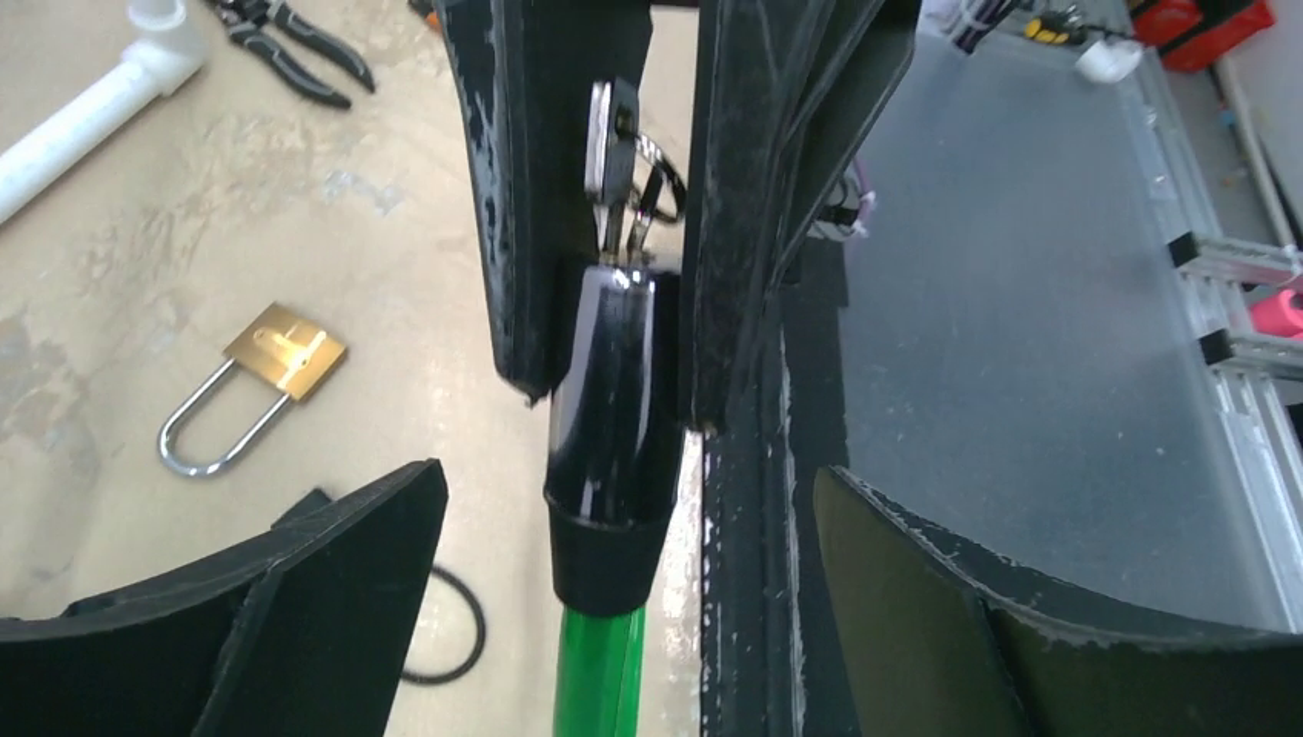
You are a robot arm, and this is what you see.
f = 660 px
For my lab report, what is the width of the cylinder located at (612, 433)? Answer in centimetres.
1.9 centimetres
How far away from the viewer does the cylinder located at (612, 433) sit? Answer in centimetres.
9.3 centimetres
